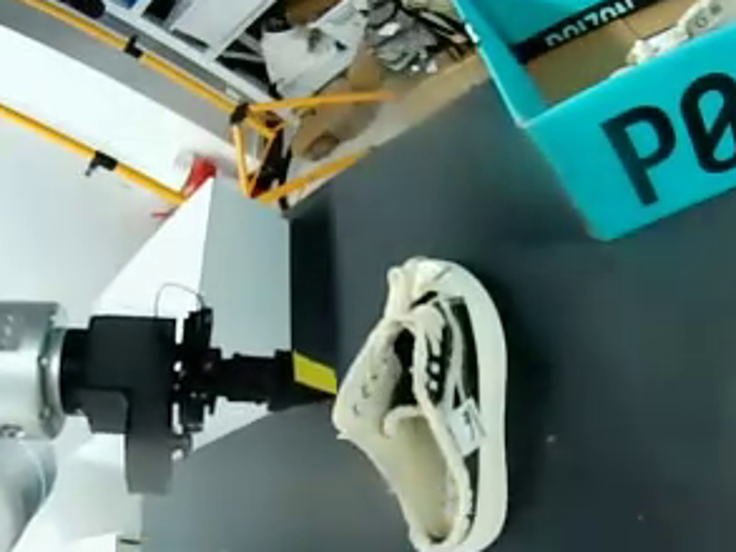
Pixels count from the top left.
From the camera, how far is point <302, 61>? (Unit: cm) -> 247.6 cm
From the camera, how far is point <430, 342>? (Unit: cm) -> 40.2 cm
From the camera, how far is point <687, 66>? (Unit: cm) -> 27.3 cm
From the camera, how far is point <325, 104>? (Unit: cm) -> 233.8 cm
From the camera, how far is point <317, 297>? (Unit: cm) -> 65.7 cm
